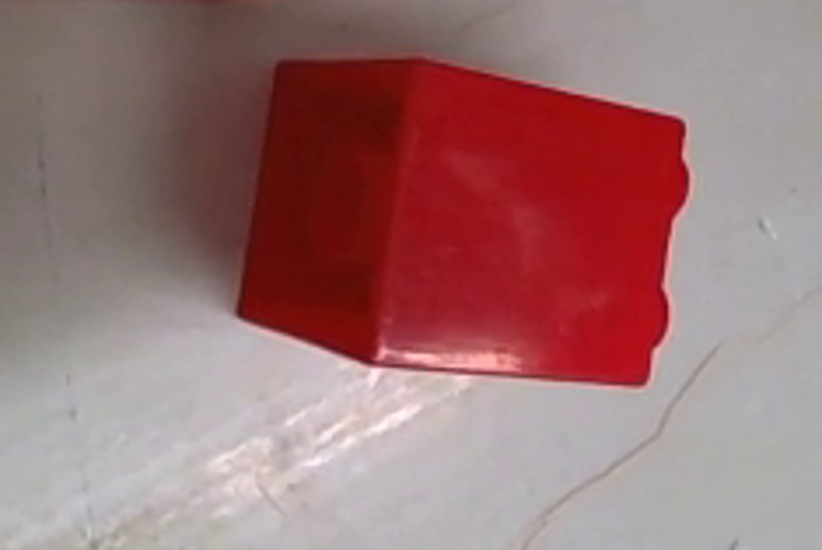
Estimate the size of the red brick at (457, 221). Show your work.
True size ~ 4.9 cm
Opposite edges: (257, 191), (668, 253)
Size in the image = sqrt((668 - 257)**2 + (253 - 191)**2) = 416 px
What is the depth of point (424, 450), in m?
0.18
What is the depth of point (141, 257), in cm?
15.7
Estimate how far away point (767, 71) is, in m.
0.21
